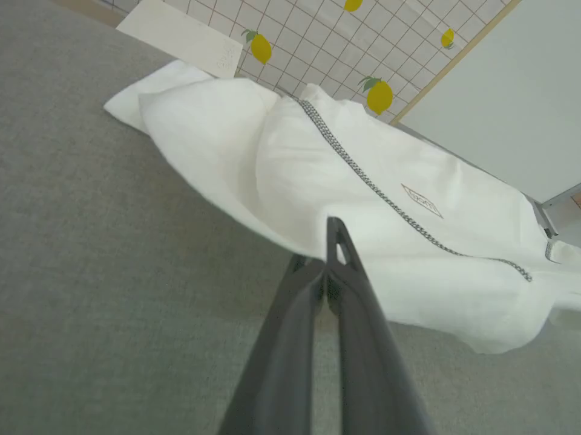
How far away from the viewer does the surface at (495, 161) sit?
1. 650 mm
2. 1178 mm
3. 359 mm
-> 2
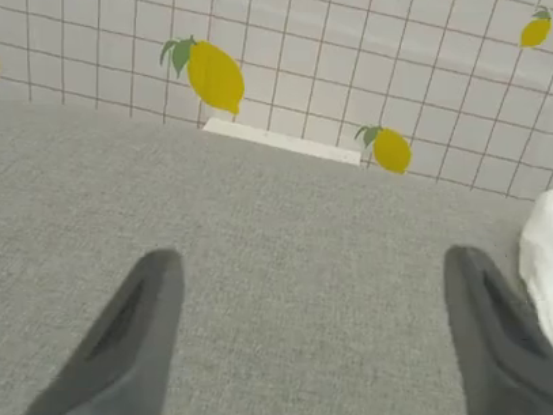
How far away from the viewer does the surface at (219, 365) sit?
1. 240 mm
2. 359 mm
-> 1
